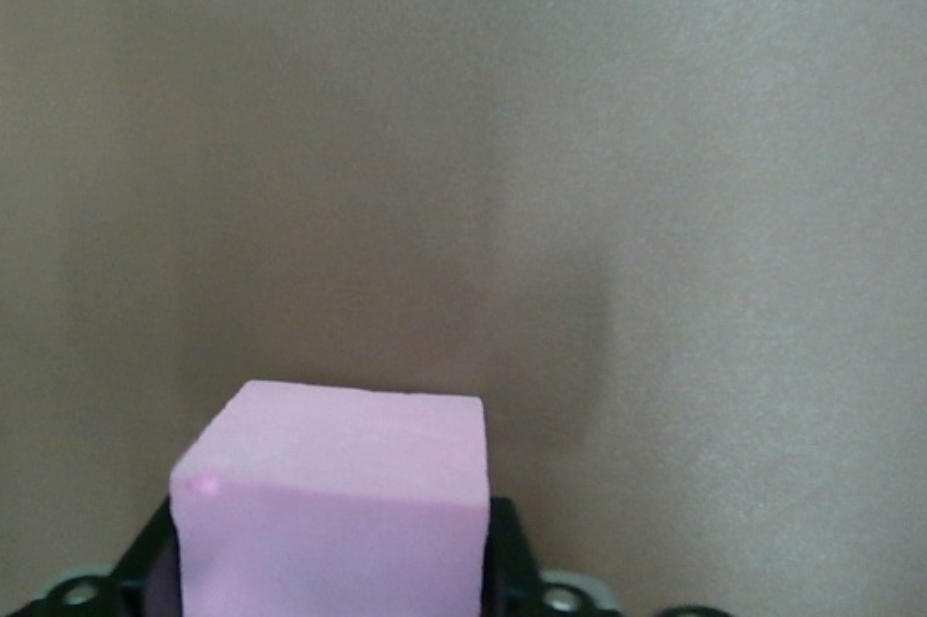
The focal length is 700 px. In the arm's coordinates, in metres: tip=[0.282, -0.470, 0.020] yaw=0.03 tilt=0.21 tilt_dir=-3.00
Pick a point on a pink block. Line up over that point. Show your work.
Pink block: at (334, 543)
Spot straight below the gripper: (340, 551)
Gap right in the image ≈ 0.010 m
Gap up in the image ≈ 0.019 m
Image right, in the arm's axes = (cos(yaw), sin(yaw)) = (cos(0.03), sin(0.03)) = (1.000, 0.030)
Image up, in the arm's axes = (-sin(yaw), cos(yaw)) = (-0.030, 1.000)
Move = gap right × image right + gap up × image up = 0.010 × (1.000, 0.030) + 0.019 × (-0.030, 1.000) = (0.009, 0.019) m
New position = tip + move = (0.282, -0.470) + (0.009, 0.019) = (0.291, -0.451) m
Distance to move = √(0.009² + 0.019²) = 0.021 m
Already lined up (within 0.02 m)? 0.021 ≥ 0.02, so no
